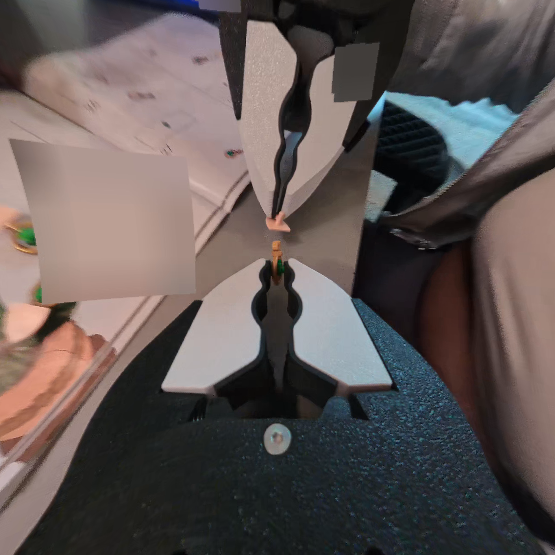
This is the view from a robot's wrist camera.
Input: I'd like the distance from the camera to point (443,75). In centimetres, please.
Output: 21.2 cm
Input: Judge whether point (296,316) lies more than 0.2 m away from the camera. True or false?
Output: false
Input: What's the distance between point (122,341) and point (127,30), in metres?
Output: 0.287 m
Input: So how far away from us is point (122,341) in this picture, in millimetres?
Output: 130 mm
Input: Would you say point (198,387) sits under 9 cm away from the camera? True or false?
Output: true
